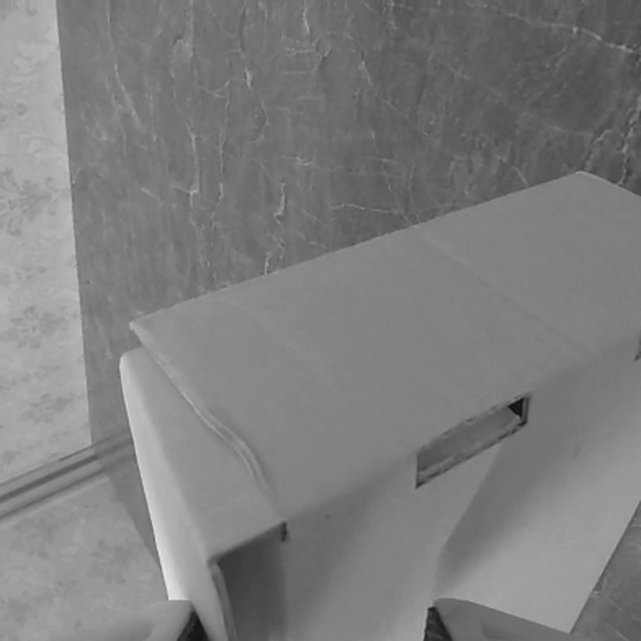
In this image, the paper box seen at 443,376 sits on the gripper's right.
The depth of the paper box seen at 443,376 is 0.084 m.
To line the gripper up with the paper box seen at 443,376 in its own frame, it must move 0.037 m up.
